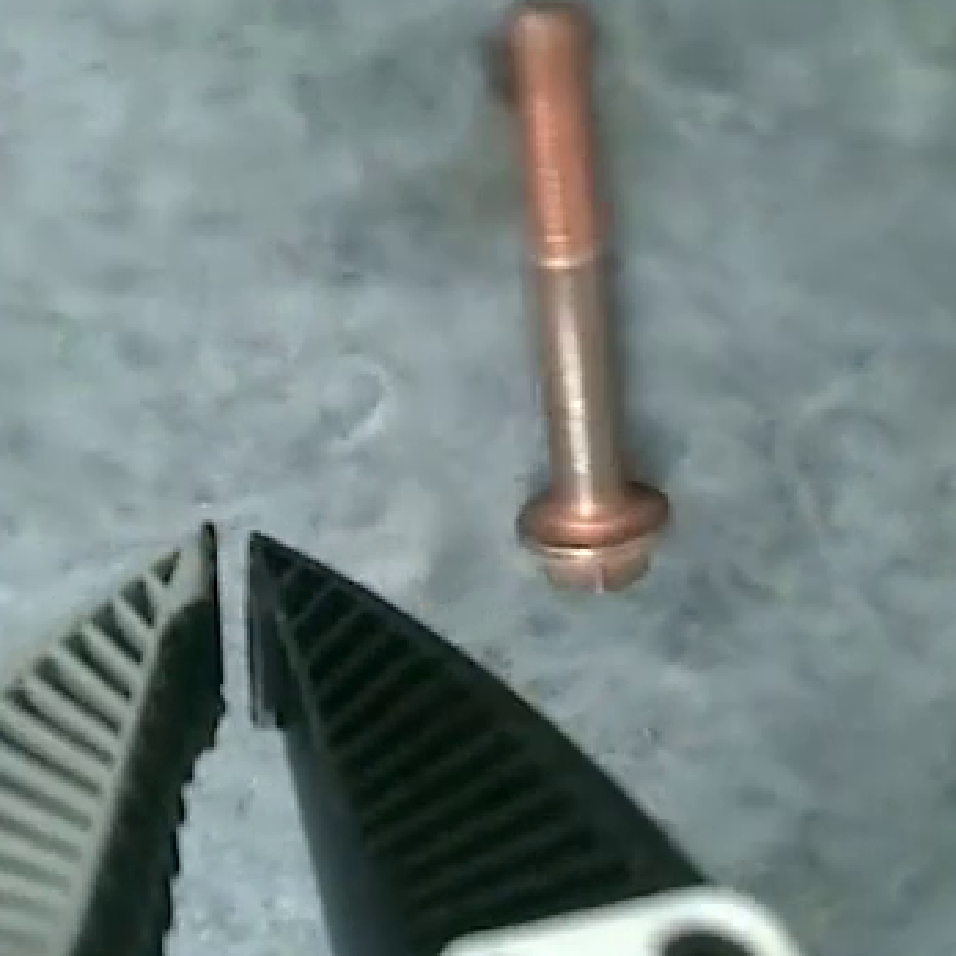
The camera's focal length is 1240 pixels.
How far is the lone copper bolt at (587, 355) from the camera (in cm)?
15.6
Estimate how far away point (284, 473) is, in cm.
16.2
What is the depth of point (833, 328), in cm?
15.5
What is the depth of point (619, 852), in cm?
8.9
